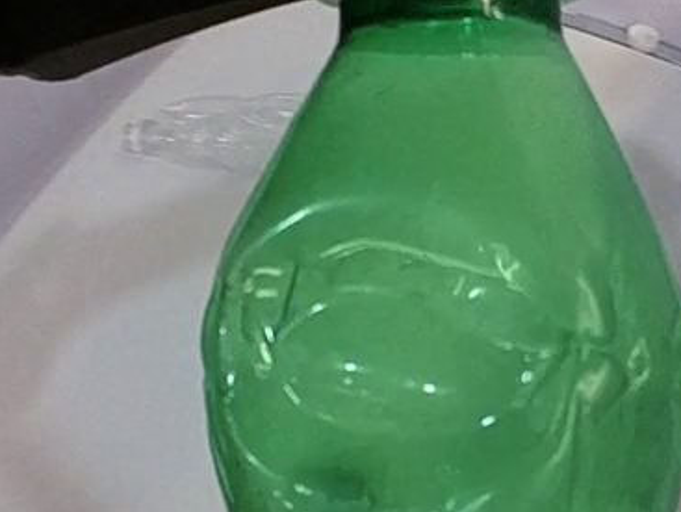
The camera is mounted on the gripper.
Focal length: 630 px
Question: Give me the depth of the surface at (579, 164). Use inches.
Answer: Roughly 2 in from the viewpoint.

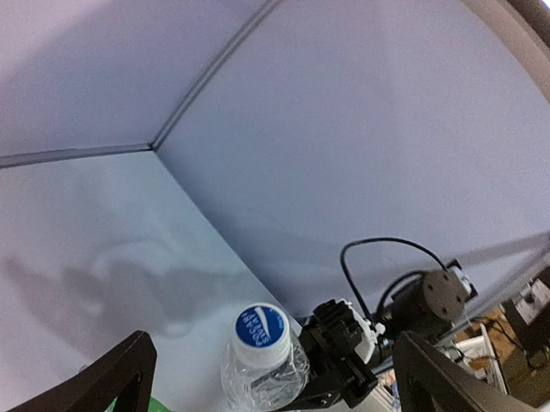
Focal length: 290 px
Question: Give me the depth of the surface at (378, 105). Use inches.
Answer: Roughly 26 in from the viewpoint.

